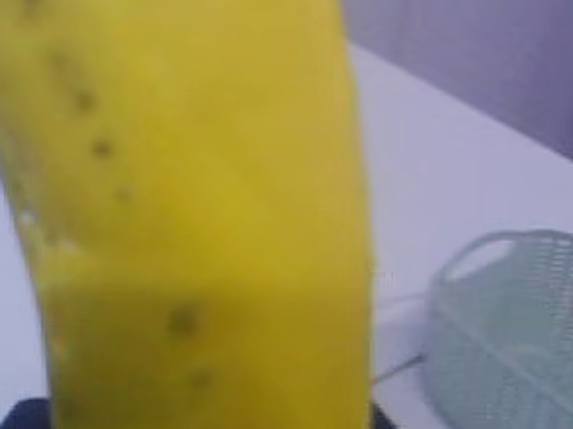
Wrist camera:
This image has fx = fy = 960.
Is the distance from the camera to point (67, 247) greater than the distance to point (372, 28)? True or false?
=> False
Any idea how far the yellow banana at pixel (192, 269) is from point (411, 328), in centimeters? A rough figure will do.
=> It comes to 66 centimeters.
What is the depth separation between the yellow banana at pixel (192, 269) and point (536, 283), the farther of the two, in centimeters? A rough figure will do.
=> 63 centimeters behind.
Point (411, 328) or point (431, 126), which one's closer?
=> Closer: point (411, 328)
